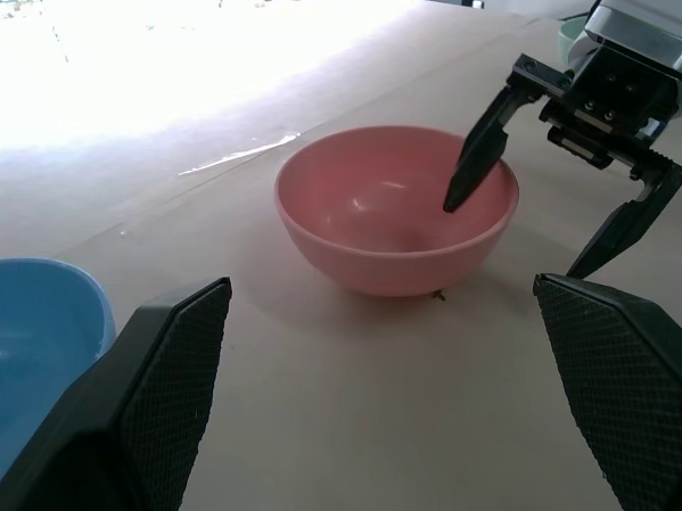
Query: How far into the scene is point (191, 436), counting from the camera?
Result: It's roughly 0.076 m from the lens.
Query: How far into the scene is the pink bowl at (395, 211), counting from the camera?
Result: It's roughly 0.295 m from the lens.
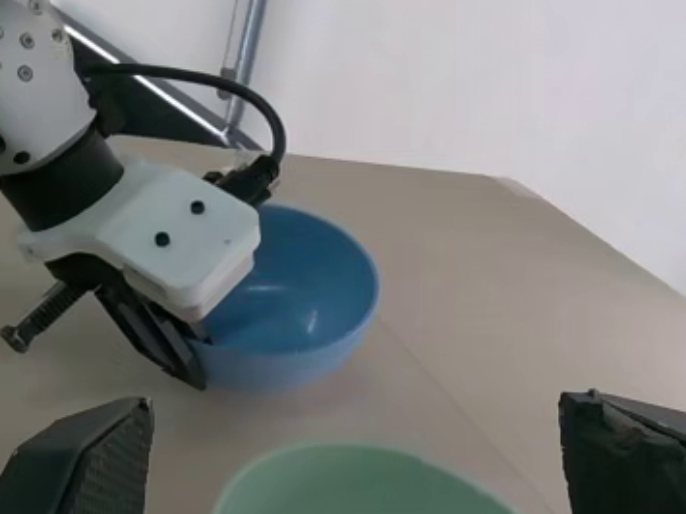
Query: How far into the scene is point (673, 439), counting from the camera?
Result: It's roughly 0.078 m from the lens.
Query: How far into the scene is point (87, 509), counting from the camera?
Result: It's roughly 0.071 m from the lens.
